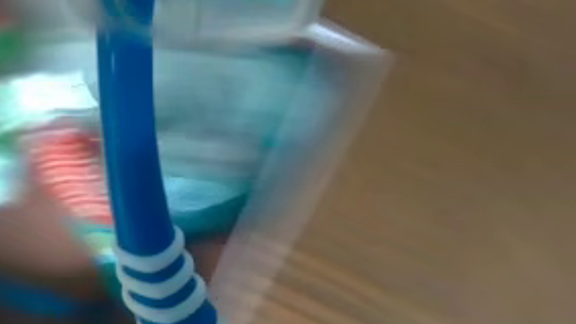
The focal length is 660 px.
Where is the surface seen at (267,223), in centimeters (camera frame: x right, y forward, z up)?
(-1.1, 33.0, -3.0)

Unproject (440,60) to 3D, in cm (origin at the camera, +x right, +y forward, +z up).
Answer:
(7.4, 34.9, 5.1)

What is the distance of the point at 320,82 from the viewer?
1.124 feet

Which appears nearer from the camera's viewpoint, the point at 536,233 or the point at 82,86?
the point at 82,86

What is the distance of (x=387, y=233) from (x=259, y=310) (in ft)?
0.240

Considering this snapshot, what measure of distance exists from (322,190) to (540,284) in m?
0.112

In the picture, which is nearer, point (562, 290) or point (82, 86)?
point (82, 86)

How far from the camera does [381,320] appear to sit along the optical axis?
328 millimetres

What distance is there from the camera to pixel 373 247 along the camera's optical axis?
33.3cm

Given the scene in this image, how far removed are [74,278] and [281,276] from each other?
0.339ft

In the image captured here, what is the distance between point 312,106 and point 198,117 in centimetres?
5.8

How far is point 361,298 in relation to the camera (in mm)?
329

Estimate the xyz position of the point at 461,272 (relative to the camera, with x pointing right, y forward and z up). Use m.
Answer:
(0.082, 0.335, -0.053)

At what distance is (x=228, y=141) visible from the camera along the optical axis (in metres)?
0.329

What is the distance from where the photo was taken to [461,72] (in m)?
0.349

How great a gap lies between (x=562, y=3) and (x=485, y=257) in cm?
13.4

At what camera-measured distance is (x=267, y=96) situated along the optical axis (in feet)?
1.101

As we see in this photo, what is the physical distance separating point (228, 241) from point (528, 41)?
7.05 inches

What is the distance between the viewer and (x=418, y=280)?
1.091 ft

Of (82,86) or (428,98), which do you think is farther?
(428,98)

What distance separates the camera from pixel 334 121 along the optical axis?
34.0 centimetres
